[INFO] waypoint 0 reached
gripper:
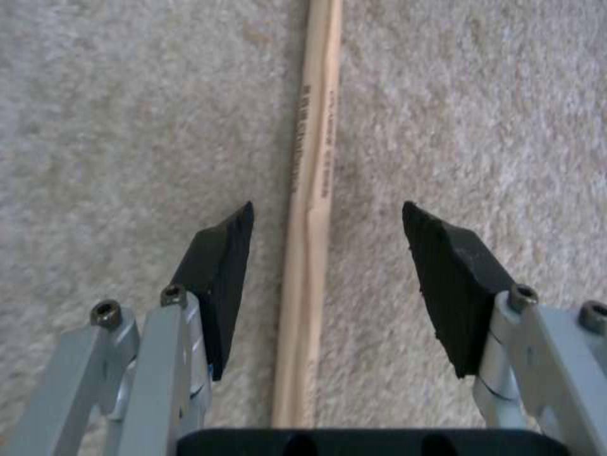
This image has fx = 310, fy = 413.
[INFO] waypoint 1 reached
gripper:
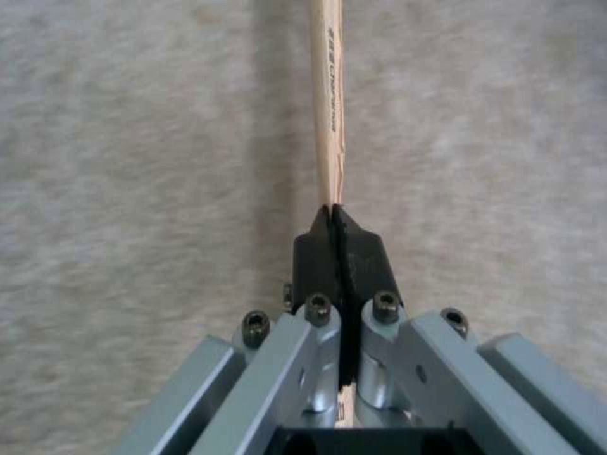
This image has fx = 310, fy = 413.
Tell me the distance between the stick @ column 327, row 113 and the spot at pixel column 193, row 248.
7.1 cm
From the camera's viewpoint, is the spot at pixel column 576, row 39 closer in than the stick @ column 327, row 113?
no
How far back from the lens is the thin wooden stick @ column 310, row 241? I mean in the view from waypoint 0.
11.9 cm
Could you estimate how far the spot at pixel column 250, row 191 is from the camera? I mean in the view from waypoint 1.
13.9 cm
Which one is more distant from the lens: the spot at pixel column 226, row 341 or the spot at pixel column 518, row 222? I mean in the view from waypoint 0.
the spot at pixel column 518, row 222
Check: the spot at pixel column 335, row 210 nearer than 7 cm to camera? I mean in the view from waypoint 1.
no
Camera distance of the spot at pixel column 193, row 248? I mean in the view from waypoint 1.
13.0 cm
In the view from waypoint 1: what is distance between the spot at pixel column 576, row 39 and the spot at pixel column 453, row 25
9.1 cm
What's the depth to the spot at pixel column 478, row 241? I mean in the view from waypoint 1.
16.3 cm
